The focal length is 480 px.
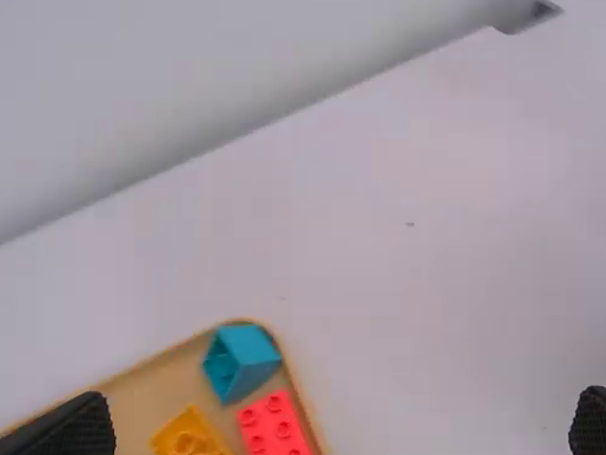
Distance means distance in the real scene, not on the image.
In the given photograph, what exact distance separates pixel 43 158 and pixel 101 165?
0.150ft

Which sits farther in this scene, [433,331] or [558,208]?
[558,208]

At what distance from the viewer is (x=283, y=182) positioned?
1.324 ft

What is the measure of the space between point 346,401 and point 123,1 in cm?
33.0

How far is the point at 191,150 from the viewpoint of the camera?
0.477 metres

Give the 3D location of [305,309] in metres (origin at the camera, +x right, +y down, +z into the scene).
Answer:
(0.002, 0.055, 0.319)

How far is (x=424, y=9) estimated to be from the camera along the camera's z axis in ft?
1.532

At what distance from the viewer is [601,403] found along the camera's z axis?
8.0 cm

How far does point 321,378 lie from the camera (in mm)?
286

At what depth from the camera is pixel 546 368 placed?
9.97 inches

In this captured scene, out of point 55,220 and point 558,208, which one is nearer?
point 558,208

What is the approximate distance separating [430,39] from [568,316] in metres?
0.332

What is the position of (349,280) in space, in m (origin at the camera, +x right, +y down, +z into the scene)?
(0.032, 0.036, 0.325)

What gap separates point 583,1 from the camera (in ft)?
1.519

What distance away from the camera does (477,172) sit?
0.356 metres

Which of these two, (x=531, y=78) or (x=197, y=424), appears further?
(x=531, y=78)

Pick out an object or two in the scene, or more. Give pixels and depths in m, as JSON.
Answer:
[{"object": "teal block", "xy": [242, 362], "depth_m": 0.272}, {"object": "bright red block", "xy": [283, 454], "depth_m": 0.251}]

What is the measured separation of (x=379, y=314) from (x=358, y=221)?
0.262ft
